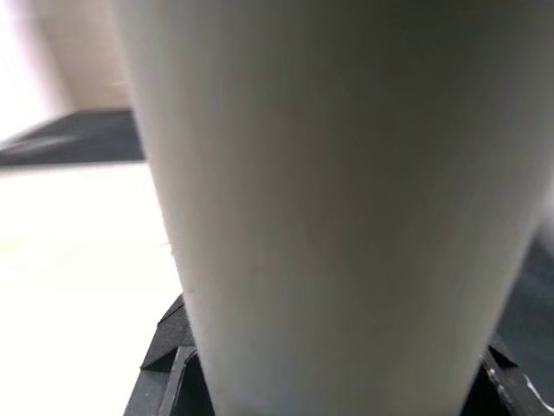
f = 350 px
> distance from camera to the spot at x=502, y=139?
1.7 inches.
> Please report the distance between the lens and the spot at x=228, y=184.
1.8 inches.
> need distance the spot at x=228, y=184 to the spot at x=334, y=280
0.8 inches.
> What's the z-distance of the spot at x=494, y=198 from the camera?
1.8 inches.
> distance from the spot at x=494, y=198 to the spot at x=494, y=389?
1.4 inches.
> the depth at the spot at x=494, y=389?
2.4 inches.
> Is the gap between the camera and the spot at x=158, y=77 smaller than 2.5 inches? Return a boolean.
True
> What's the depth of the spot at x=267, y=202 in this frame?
1.8 inches.
